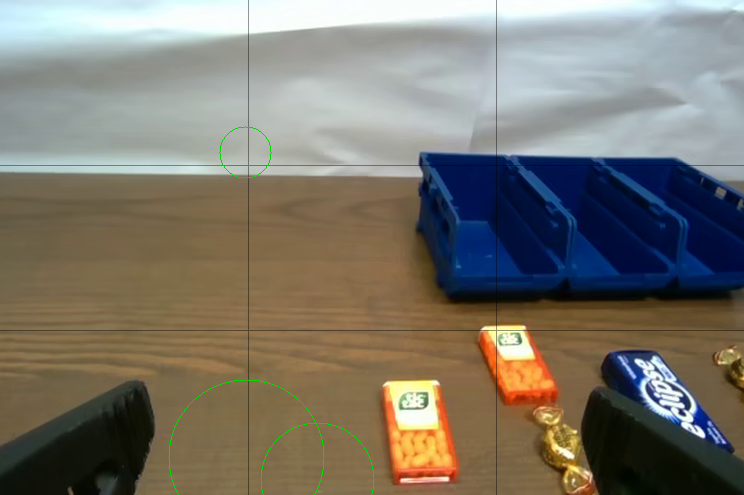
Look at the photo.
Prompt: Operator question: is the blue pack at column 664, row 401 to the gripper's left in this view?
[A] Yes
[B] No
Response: B

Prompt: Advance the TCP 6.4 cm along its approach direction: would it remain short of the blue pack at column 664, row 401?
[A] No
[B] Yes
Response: B

